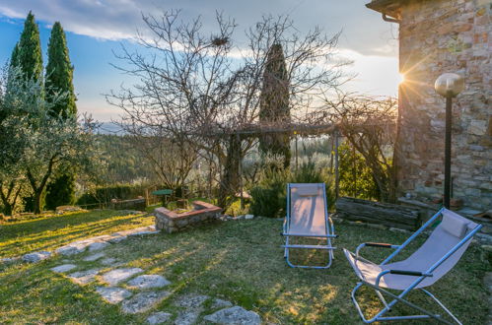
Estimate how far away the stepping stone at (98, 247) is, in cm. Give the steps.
Opposite edges: (88, 248), (109, 244)
True span ≈ 32.4 cm
Span in the image = √((109 − 88)² + (248 − 244)²) = 21 px
Focal length ≈ 340 px
Distance = focal length × true span ÷ span in the image = 340 × 32.4 ÷ 21 = 524.6 cm
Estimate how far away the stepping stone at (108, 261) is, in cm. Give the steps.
Opposite edges: (101, 262), (116, 260)
True span ≈ 19.0 cm
Span in the image = √((116 − 101)² + (262 − 260)²) = 15 px
Distance = focal length × true span ÷ span in the image = 340 × 19.0 ÷ 15 = 430.7 cm
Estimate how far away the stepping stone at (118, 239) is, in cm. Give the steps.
Opposite edges: (107, 240), (126, 238)
True span ≈ 30.3 cm
Span in the image = √((126 − 107)² + (240 − 238)²) = 19 px
Distance = focal length × true span ÷ span in the image = 340 × 30.3 ÷ 19 = 542.2 cm
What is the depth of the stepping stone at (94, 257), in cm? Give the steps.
Opposite edges: (83, 260), (104, 253)
True span ≈ 29.2 cm
Span in the image = √((104 − 83)² + (260 − 253)²) = 22 px
Distance = focal length × true span ÷ span in the image = 340 × 29.2 ÷ 22 = 451.3 cm
